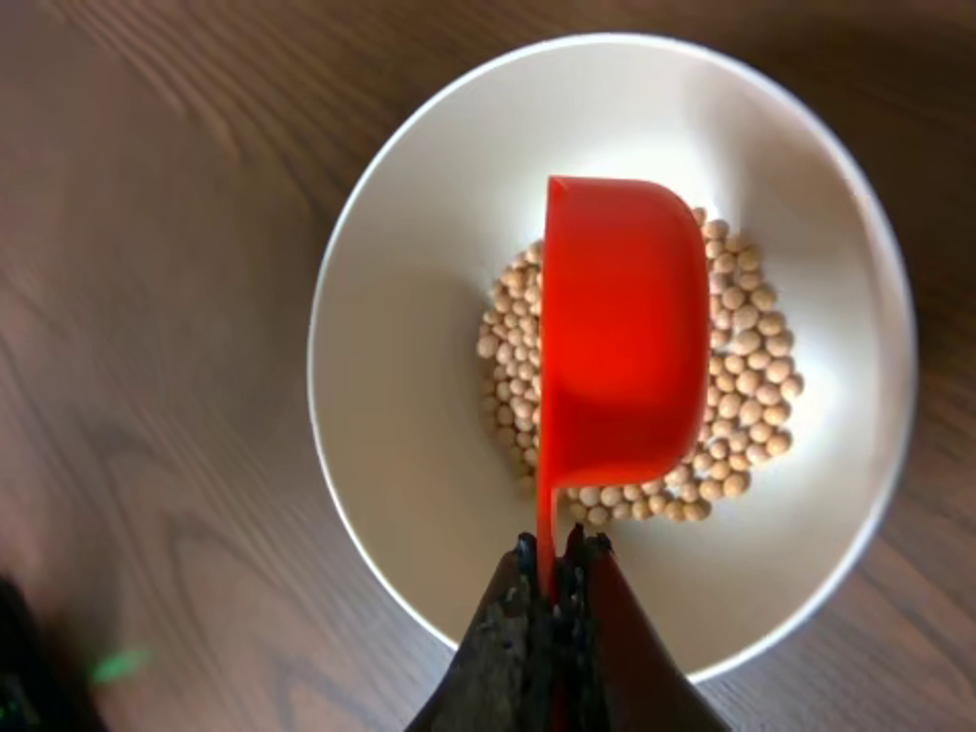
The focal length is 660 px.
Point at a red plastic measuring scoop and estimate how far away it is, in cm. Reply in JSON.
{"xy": [623, 273], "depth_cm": 9.7}
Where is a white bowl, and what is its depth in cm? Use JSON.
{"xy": [592, 104], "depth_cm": 18.4}
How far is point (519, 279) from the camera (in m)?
0.238
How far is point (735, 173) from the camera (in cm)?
19.0
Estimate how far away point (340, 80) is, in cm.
34.4
